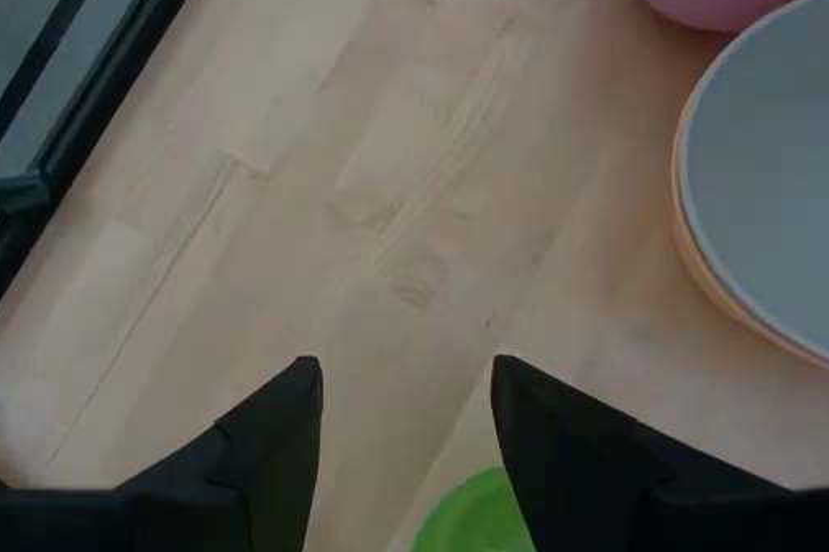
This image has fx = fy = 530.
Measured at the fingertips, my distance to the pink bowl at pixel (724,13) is twenty-seven centimetres.
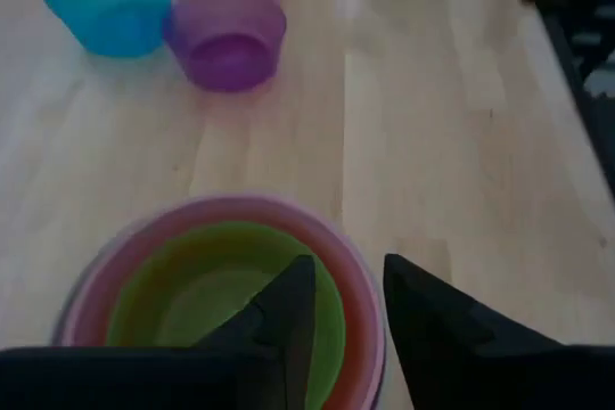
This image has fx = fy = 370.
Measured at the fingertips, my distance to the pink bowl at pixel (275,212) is eleven centimetres.
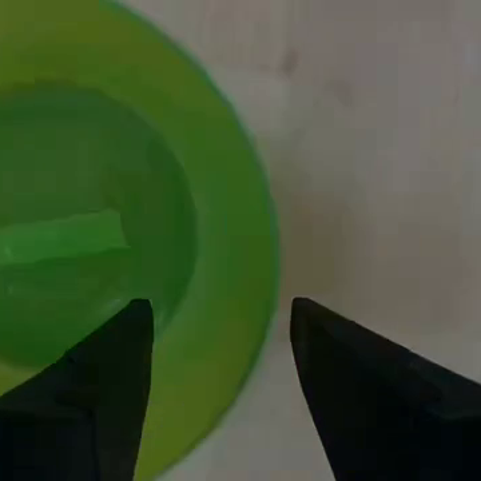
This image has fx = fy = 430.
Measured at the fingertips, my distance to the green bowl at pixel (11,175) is eight centimetres.
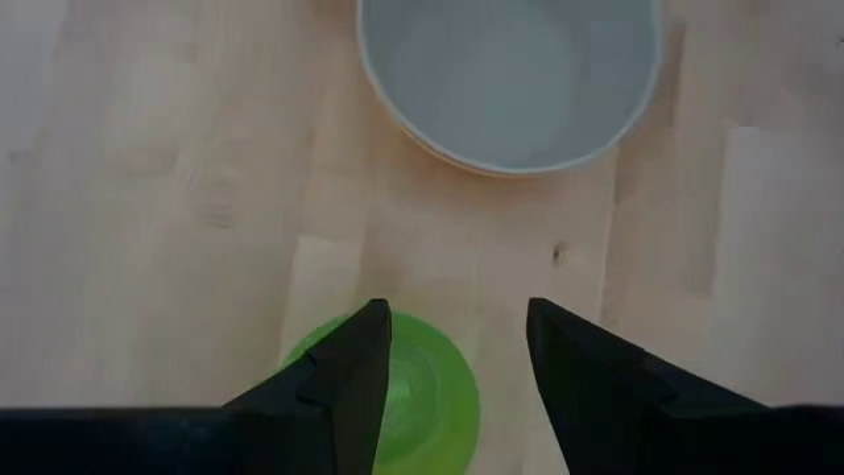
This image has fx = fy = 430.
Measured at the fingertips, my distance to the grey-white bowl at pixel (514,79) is twenty-four centimetres.
